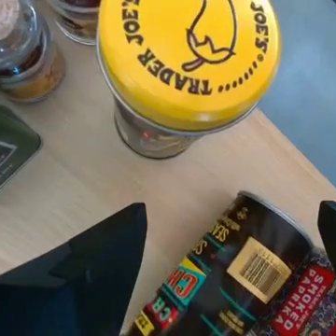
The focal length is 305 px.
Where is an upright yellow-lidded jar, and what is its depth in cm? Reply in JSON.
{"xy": [187, 64], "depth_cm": 7.4}
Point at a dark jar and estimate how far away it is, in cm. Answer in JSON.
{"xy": [258, 271], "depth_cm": 14.5}
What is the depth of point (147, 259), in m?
0.17
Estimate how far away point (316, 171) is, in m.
0.20
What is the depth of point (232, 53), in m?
0.08
